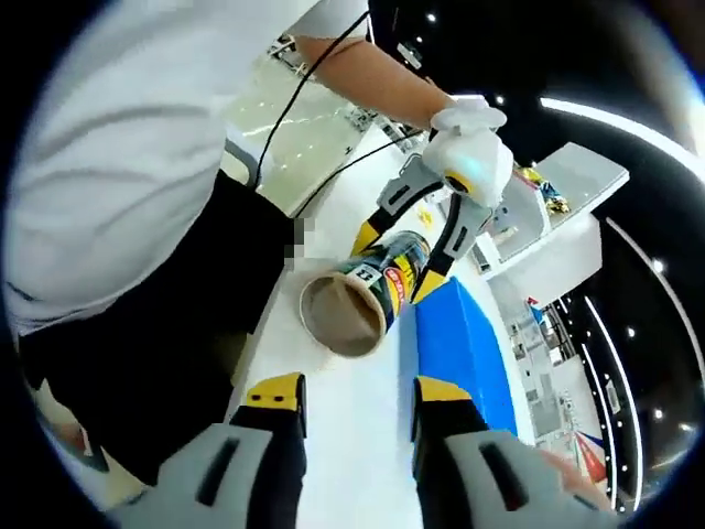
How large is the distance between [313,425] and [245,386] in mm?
54

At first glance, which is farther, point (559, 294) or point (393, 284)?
point (559, 294)

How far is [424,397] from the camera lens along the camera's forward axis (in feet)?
0.275

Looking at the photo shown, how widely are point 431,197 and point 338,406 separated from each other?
3.554 feet

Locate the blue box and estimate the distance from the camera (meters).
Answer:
[462,343], 0.230 meters

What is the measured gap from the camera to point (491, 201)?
162 millimetres

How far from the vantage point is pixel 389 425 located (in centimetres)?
17.3

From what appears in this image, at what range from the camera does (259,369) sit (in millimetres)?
125

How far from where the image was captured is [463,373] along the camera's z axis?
0.204m

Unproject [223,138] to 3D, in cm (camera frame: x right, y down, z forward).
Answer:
(-14.4, -12.9, 17.7)

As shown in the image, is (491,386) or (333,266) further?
(491,386)

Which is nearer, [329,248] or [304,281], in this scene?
[304,281]

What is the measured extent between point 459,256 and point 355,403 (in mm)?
171

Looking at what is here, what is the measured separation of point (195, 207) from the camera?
18.6 centimetres

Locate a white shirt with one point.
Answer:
(120, 143)

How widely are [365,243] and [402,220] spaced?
309mm

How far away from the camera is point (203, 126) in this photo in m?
0.129

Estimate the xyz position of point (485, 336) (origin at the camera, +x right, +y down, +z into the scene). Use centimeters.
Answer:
(21.6, 12.8, 36.2)

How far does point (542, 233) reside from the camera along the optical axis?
1.010 m
